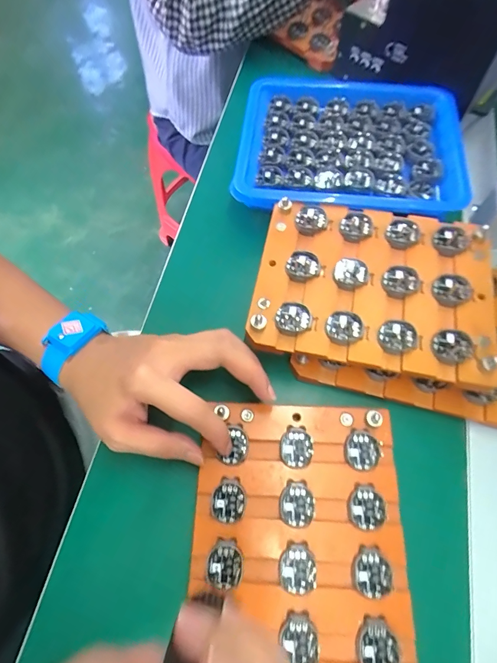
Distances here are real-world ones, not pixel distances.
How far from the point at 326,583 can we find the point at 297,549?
0.028 m

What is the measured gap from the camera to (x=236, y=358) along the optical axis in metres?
0.257

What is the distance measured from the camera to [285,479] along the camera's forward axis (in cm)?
27.3

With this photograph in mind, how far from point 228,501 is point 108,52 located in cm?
279.5

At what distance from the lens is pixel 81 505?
29.3 cm

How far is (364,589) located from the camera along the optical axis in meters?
0.243

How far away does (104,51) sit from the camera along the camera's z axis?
7.394ft

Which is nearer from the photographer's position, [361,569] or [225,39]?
[361,569]

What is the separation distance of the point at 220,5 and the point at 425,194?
37.1 cm

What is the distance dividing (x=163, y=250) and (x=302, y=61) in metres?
0.946

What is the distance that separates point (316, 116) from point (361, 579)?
0.436 m

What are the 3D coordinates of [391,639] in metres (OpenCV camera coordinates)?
(0.090, 0.194, 0.230)

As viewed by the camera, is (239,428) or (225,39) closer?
(239,428)

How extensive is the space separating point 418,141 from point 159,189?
0.947 meters

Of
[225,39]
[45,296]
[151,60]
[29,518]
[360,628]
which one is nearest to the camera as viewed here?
[360,628]

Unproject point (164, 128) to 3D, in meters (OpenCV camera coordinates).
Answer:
(-0.186, -0.448, 0.803)

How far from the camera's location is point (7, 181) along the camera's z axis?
184.9 cm

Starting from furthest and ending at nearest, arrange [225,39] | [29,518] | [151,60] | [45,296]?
[151,60] → [225,39] → [45,296] → [29,518]

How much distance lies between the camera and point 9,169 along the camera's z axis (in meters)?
1.897

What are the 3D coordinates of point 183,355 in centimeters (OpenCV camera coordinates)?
(-4.6, 1.7, 25.8)

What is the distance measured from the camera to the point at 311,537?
10.10 inches

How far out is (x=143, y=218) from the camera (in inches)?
57.01

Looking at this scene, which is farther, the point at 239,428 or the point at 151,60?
the point at 151,60
